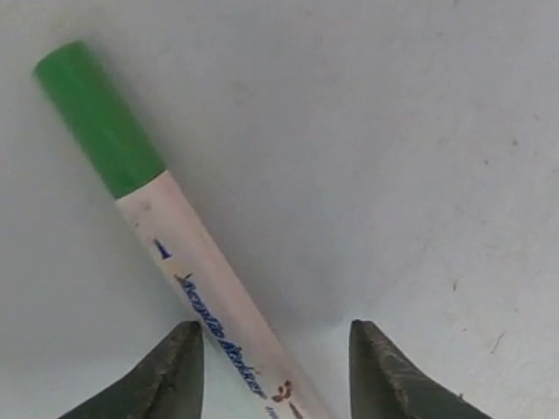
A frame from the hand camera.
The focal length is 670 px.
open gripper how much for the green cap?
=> 1.2cm
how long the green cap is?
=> 3.1cm
